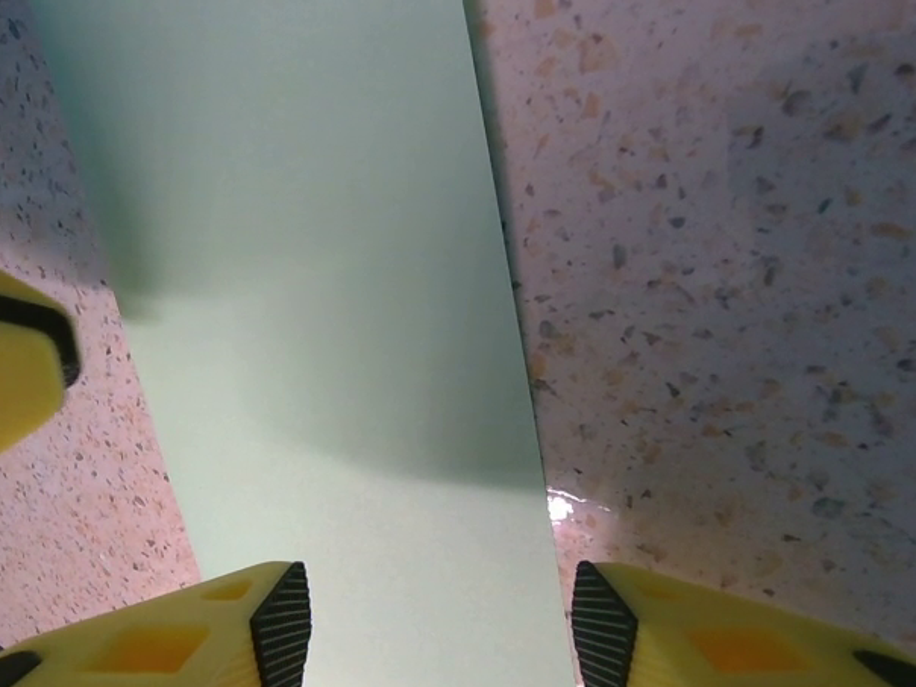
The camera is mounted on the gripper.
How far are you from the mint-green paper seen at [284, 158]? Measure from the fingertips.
0.082 m.
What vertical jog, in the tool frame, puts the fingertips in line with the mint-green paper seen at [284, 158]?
Up: 0.059 m.
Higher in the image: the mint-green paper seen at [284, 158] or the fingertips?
The mint-green paper seen at [284, 158].
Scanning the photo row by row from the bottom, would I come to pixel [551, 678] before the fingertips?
Yes.
